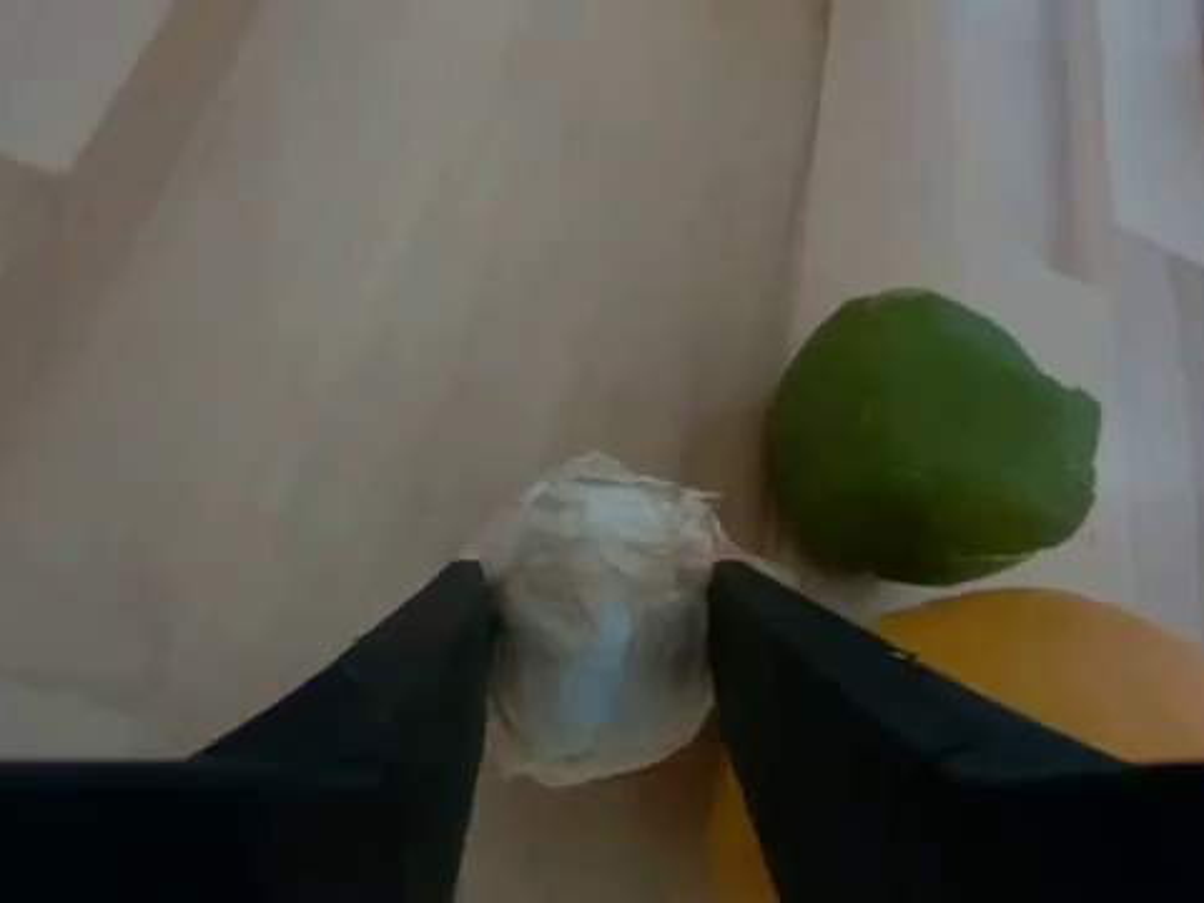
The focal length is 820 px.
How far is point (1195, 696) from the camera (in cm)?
10.4
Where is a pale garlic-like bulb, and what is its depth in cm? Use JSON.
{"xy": [590, 615], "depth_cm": 9.9}
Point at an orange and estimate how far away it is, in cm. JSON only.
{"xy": [1059, 691], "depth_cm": 10.1}
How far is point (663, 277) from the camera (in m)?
0.167
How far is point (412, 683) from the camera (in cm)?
7.1
